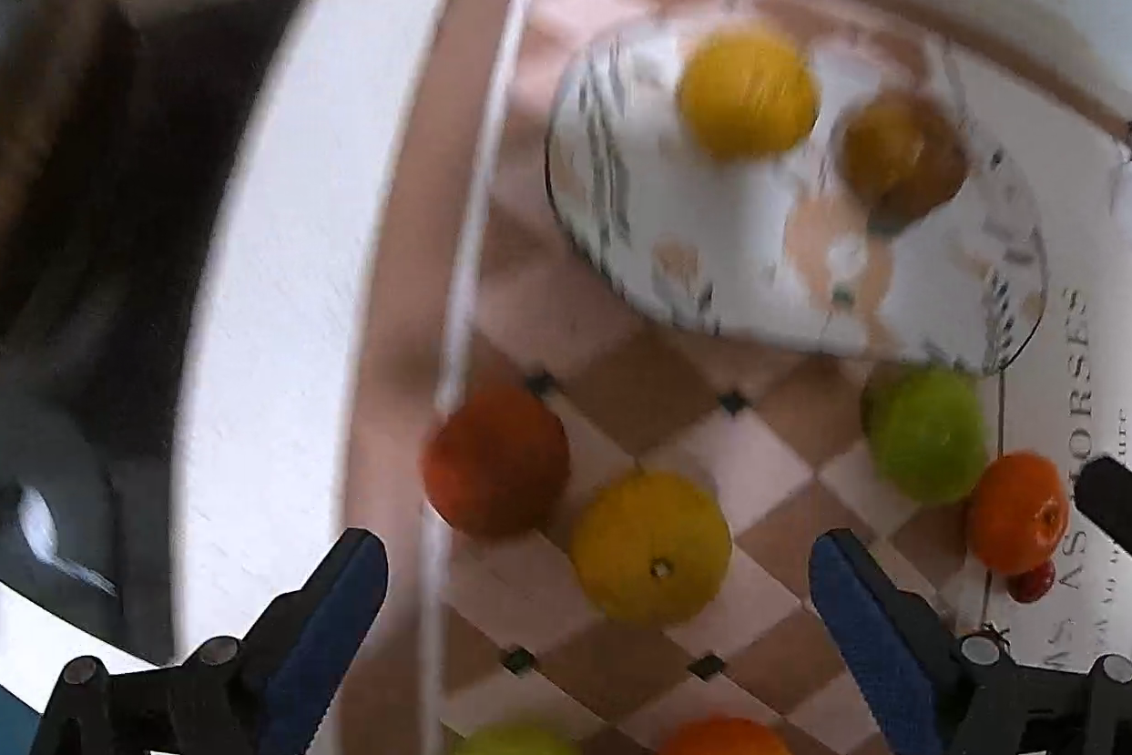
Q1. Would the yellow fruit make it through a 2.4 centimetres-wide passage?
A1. No

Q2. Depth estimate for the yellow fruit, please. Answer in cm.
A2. 18 centimetres

